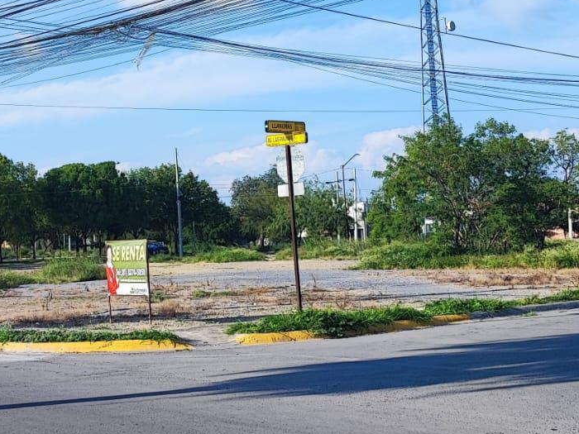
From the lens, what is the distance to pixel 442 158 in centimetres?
4144

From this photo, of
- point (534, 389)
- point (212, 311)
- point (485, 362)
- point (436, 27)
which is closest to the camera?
point (534, 389)

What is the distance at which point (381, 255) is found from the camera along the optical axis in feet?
152

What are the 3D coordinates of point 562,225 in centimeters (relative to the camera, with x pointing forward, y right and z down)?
(4651, 1321, 38)

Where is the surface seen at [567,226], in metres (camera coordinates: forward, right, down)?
(62.25, 18.03, 0.62)

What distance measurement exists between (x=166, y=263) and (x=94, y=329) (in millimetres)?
49680

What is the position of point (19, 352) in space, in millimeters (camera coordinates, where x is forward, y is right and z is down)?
(14670, -4593, 2333)

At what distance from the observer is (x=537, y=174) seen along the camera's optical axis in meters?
42.9

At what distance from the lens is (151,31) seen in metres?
16.1

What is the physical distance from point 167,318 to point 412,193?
25.0 metres

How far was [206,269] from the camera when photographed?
174ft

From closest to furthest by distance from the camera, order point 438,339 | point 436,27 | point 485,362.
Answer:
point 485,362 < point 438,339 < point 436,27

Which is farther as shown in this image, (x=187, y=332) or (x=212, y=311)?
(x=212, y=311)

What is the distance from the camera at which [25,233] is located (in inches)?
3004

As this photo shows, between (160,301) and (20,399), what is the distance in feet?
51.1

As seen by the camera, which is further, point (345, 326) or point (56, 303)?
point (56, 303)

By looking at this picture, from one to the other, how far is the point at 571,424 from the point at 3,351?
9788 millimetres

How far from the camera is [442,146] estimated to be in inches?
1629

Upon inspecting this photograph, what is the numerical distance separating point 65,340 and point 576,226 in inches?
2418

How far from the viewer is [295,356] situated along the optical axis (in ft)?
43.4

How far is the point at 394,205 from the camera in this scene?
147ft

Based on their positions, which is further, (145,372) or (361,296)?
(361,296)

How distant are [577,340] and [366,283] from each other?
18.6 meters
